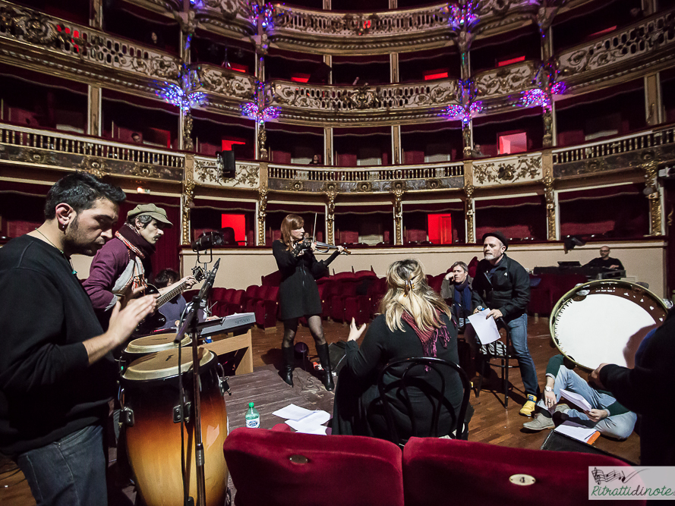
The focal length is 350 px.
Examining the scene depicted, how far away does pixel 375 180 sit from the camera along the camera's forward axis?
12928mm

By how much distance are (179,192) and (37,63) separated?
14.9 feet

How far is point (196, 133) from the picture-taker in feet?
42.0

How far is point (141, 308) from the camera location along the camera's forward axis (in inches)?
49.1

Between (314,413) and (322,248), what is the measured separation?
1606 mm

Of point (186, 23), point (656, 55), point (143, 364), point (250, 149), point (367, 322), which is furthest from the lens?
point (250, 149)

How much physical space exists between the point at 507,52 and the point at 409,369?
15.1 m

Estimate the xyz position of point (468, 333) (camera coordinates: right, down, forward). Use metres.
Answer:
(1.43, 0.88, 3.82)

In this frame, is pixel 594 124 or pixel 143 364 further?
pixel 594 124

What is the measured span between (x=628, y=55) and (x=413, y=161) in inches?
271

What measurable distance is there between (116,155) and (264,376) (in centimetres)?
876

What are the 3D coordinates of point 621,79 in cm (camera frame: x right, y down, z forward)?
(821, -504, 1023)

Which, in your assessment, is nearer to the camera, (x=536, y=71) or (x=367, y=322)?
(x=367, y=322)

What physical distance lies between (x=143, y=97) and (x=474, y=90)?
1103cm

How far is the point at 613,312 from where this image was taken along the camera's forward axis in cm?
188

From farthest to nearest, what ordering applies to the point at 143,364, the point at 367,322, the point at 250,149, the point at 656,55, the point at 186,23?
1. the point at 250,149
2. the point at 186,23
3. the point at 656,55
4. the point at 367,322
5. the point at 143,364

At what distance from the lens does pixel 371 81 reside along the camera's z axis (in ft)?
47.4

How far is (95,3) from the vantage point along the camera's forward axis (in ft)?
32.0

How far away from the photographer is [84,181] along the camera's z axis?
4.30 feet

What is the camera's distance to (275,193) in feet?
40.7

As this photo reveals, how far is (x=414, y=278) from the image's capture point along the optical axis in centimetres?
198

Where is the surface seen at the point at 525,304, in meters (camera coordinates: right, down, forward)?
(1.78, 0.49, 3.33)

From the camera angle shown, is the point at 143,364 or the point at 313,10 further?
the point at 313,10
